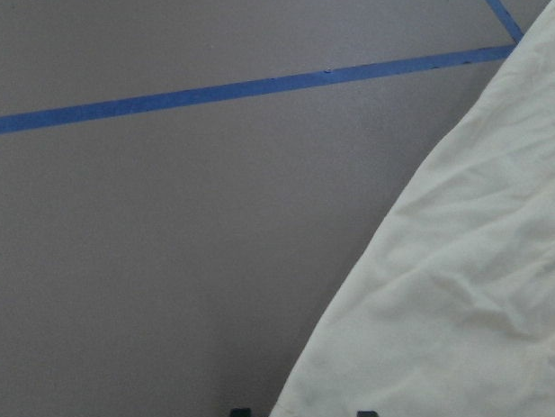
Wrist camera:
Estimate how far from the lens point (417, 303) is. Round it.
0.18 m.

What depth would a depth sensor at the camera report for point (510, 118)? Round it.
0.23 m.

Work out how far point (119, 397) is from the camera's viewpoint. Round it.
0.15 m.

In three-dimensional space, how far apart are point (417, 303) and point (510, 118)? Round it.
0.12 m.

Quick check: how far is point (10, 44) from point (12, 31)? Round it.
0.01 m.

